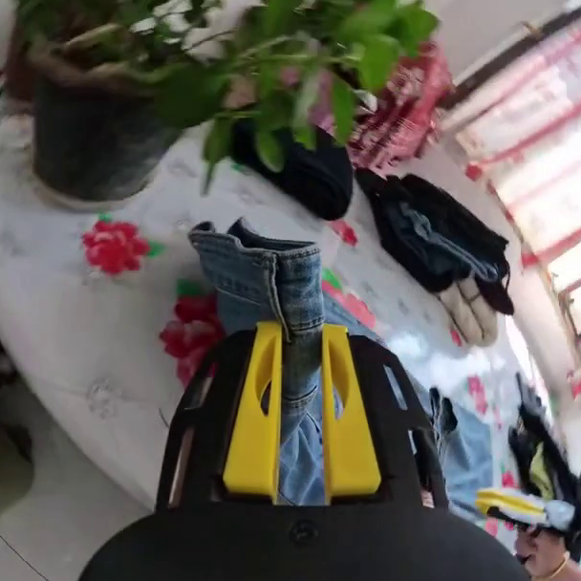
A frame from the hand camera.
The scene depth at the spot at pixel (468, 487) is 360 millimetres.
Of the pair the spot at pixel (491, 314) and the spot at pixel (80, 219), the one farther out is the spot at pixel (491, 314).
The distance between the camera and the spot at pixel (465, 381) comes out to 582 millimetres.
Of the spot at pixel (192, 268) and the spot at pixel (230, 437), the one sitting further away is the spot at pixel (192, 268).
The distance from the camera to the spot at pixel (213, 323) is 289 millimetres.
